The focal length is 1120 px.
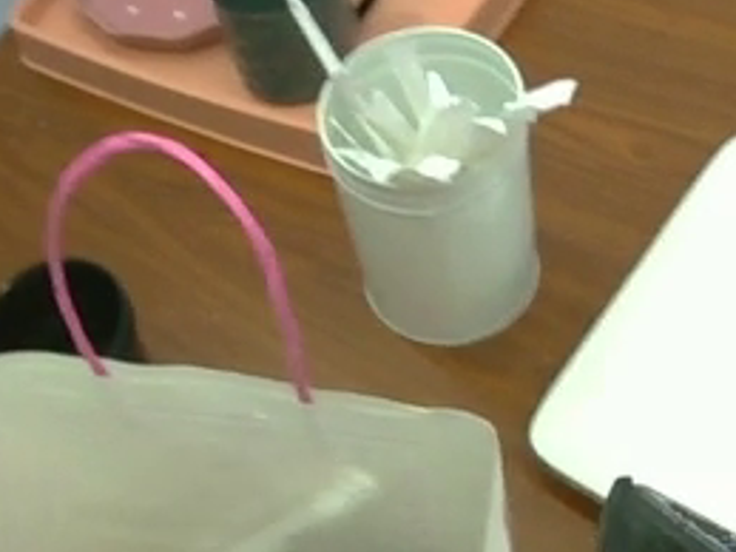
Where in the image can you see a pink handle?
[254,231]

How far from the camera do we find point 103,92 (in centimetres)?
84.0

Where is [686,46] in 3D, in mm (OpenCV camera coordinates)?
(209, -150, 771)

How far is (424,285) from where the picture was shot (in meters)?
0.627

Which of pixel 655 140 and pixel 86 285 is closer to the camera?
pixel 86 285

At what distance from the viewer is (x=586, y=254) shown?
0.692 m

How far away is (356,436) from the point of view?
378 mm

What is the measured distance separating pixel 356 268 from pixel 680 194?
0.204 m

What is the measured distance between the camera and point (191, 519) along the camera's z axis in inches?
18.60

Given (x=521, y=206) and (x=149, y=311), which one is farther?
(x=149, y=311)

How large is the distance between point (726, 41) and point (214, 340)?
390mm

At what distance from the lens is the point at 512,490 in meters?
0.614

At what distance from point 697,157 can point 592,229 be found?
8.3 centimetres

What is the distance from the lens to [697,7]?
2.590 feet

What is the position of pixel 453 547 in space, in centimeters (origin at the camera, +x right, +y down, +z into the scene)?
(3.2, 10.4, 42.5)

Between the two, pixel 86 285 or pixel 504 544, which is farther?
pixel 86 285

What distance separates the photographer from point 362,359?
0.676m

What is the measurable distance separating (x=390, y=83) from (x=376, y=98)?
0.012m
